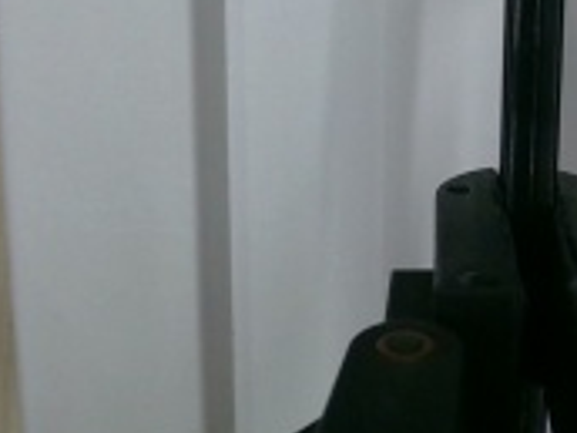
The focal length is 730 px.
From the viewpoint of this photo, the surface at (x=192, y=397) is 12.2in away.
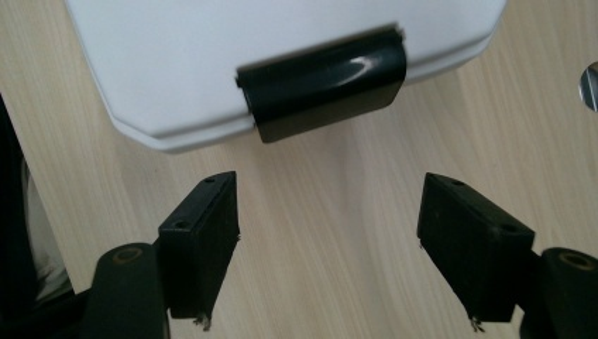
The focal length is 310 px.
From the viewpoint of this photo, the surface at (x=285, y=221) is 10.7in away.
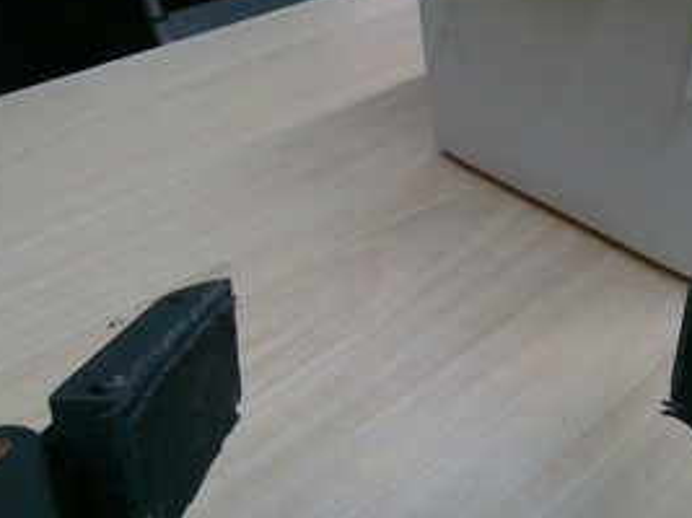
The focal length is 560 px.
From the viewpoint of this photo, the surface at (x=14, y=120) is 15.9in away.
